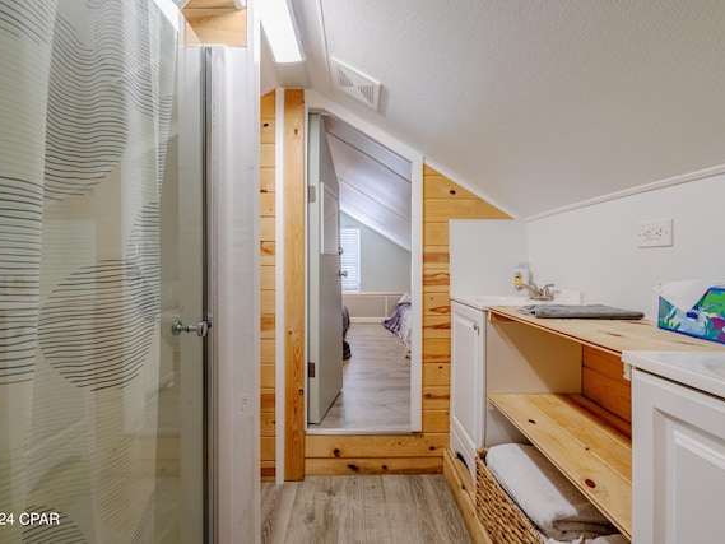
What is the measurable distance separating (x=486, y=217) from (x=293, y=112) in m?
1.23

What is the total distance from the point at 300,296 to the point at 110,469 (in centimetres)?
126

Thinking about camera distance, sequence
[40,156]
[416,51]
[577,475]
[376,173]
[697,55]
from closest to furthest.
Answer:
[40,156] < [697,55] < [577,475] < [416,51] < [376,173]

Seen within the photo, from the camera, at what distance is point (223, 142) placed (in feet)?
3.84

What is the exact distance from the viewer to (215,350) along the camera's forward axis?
3.87ft

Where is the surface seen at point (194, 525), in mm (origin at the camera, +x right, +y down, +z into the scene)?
(-525, 795, 1118)

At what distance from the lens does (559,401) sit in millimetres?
1410

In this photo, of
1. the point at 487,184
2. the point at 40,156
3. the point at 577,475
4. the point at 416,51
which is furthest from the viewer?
the point at 487,184

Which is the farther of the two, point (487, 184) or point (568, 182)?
point (487, 184)

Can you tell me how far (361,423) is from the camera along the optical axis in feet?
6.86

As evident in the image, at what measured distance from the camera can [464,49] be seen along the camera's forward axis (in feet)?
3.53

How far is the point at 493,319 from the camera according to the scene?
145cm

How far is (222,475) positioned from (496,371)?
3.58ft

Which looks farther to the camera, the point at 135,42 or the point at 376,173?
the point at 376,173

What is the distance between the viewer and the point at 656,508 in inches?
22.7

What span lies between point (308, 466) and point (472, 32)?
82.4 inches

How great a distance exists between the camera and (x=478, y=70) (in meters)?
1.13

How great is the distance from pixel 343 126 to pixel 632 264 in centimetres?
188

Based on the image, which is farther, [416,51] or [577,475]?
[416,51]

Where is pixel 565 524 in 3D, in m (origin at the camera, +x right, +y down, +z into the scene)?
(0.56, 0.70, 0.95)

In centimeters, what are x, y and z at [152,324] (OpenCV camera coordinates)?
(-51, 13, 87)

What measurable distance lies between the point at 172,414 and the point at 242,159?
0.81m

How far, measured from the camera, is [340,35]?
1386 mm
